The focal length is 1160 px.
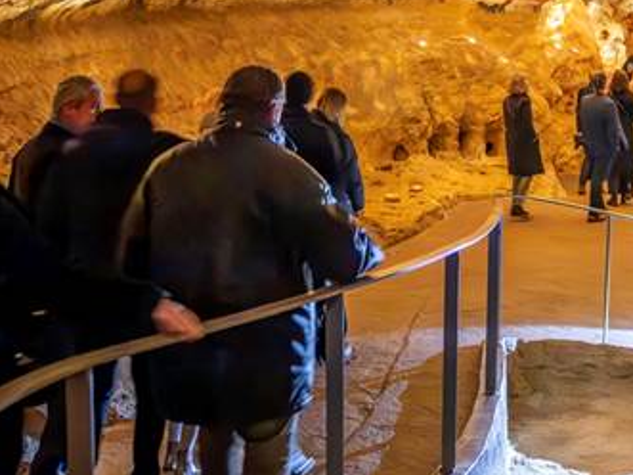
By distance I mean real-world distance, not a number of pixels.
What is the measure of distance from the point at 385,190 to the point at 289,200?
10.1m

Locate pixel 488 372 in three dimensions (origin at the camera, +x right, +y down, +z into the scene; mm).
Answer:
(727, 568, 4901)

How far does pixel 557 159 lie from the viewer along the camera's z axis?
14.5m

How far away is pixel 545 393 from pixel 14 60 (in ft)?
28.9

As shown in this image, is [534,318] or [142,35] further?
[142,35]

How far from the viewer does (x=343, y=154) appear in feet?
16.2

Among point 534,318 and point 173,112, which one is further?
point 173,112

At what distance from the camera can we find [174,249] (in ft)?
9.67

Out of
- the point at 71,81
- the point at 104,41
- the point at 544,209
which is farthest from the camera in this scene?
the point at 104,41

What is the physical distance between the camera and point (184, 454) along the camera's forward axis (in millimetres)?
3846

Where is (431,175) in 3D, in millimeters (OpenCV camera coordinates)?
(1328, -719, 13387)

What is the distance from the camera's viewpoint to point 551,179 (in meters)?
14.0

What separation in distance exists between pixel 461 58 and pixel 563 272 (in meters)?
6.12

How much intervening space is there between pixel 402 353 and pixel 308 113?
1495 mm

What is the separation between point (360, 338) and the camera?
244 inches

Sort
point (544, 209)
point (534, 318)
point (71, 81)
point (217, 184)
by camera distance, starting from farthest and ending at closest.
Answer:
1. point (544, 209)
2. point (534, 318)
3. point (71, 81)
4. point (217, 184)

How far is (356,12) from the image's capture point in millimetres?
13905

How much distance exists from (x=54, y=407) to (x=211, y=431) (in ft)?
2.37

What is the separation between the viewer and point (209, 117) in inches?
141

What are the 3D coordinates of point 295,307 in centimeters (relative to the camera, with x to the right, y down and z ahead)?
(-5, 16, 275)

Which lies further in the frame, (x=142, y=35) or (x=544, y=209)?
(x=142, y=35)

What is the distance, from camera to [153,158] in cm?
350

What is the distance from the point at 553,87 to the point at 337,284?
12206mm
